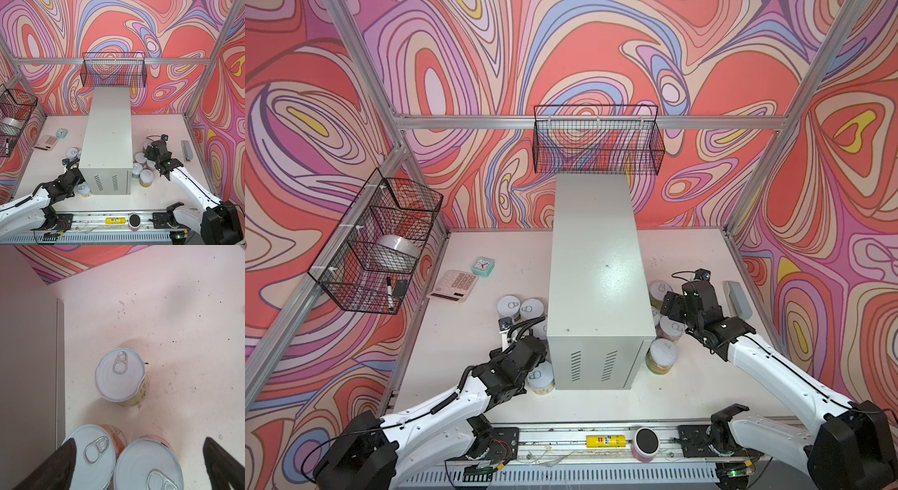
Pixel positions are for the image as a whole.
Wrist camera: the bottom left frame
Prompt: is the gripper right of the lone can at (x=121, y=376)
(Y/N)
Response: Y

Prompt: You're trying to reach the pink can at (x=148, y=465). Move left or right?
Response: Right

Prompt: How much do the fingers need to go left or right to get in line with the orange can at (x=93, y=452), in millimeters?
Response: 51 millimeters left

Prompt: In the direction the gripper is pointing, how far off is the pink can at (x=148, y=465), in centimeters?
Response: Around 2.8 centimeters

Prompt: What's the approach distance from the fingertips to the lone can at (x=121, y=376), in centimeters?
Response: Around 10.6 centimeters

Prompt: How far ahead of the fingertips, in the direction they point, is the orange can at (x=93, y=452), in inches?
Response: Around 1.7 inches

